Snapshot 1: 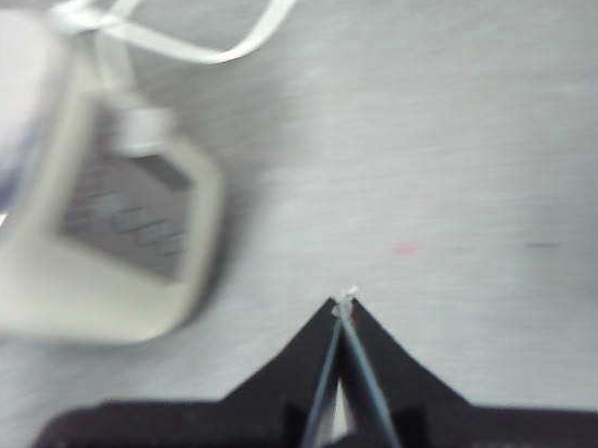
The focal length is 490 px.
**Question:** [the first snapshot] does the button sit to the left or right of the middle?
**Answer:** Left

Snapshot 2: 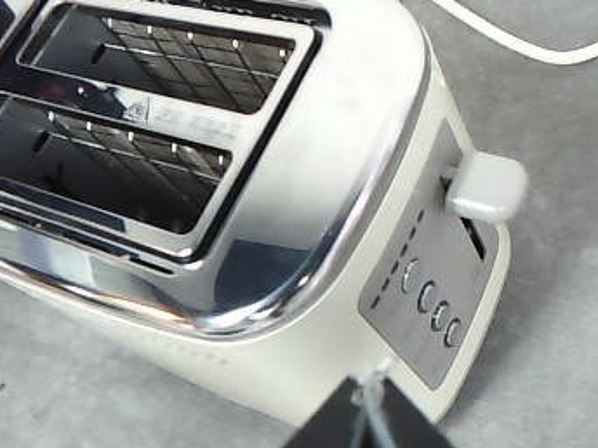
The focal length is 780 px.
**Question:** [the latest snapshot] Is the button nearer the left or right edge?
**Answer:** Right

